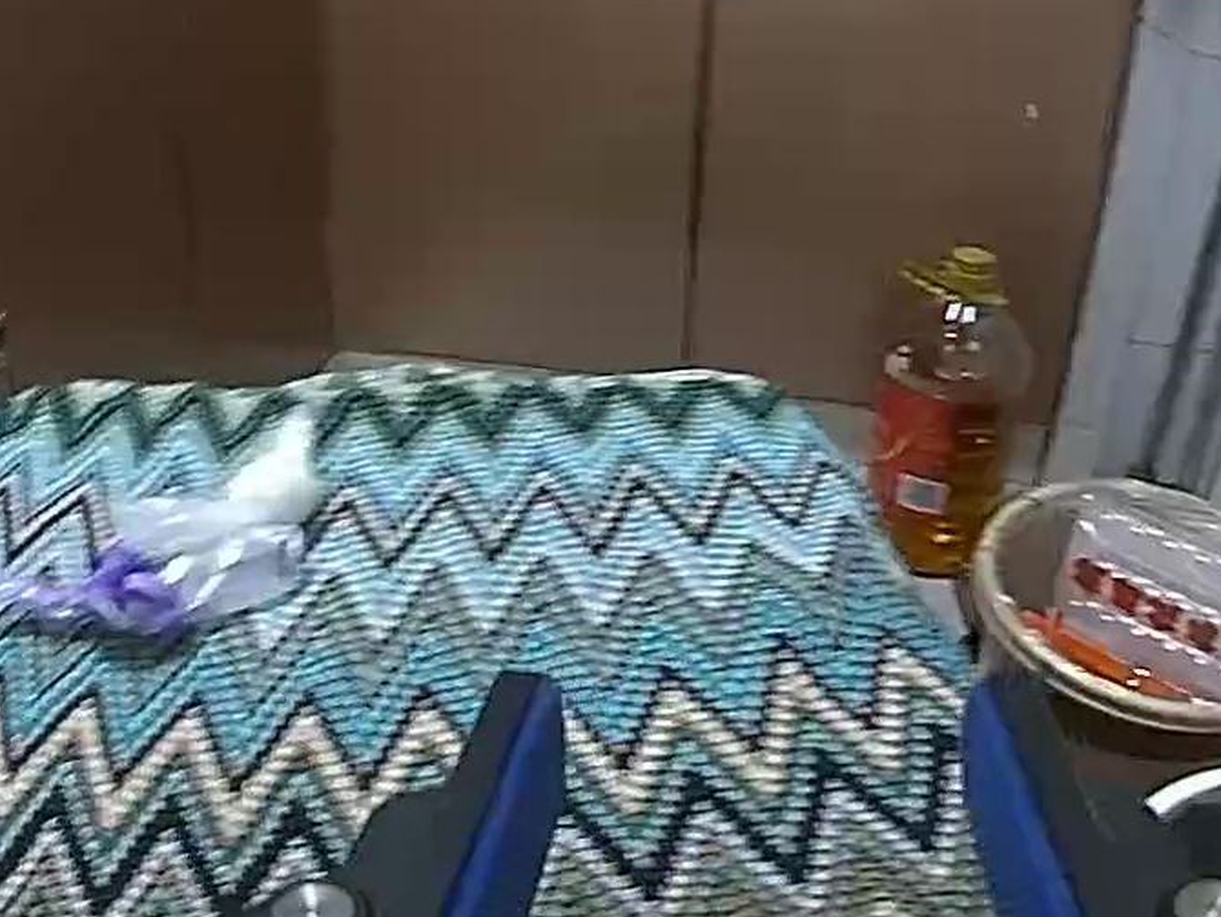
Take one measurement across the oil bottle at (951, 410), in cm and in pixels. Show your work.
Actual span ~ 14.8 cm
Opposite edges: (875, 394), (1012, 423)
Apparent span = sqrt((1012 - 875)**2 + (423 - 394)**2) = 140 px
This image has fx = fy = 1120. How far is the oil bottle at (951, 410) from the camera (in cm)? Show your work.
Depth = focal length * actual span / apparent span = 1120 * 14.8 / 140 = 118.4 cm
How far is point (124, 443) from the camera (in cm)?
47.0
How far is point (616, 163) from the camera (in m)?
1.214
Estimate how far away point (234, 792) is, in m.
0.315
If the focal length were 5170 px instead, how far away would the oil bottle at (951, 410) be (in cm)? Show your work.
Depth = focal length * actual span / apparent span = 5170 * 14.8 / 140 = 546.5 cm
